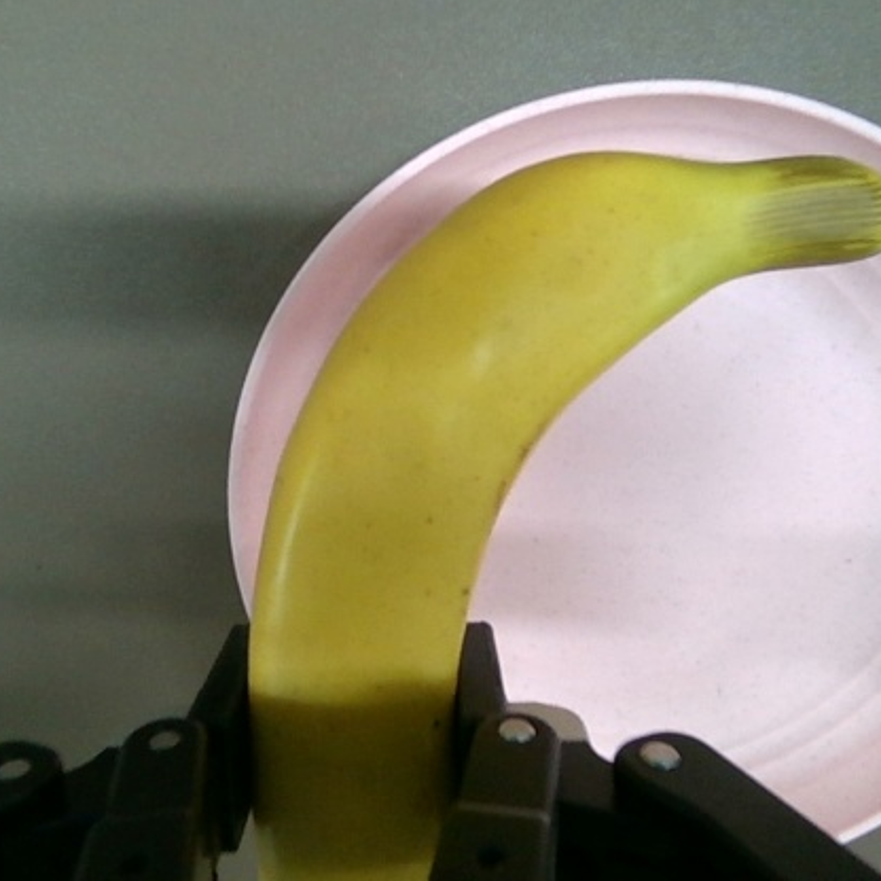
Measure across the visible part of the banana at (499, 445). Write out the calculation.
True size ≈ 11.5 cm
Edges: (256, 777), (706, 164)
Size in the image = √((706 − 256)² + (777 − 164)²) = 760 px
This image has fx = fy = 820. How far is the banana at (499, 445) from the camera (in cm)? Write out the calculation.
Depth = focal length × true size ÷ size in the image = 820 × 11.5 ÷ 760 = 12.4 cm
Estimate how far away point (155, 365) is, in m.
0.212
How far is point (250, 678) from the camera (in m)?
0.127
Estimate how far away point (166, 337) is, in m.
0.210
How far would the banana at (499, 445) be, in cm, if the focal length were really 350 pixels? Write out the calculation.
Depth = focal length × true size ÷ size in the image = 350 × 11.5 ÷ 760 = 5.3 cm
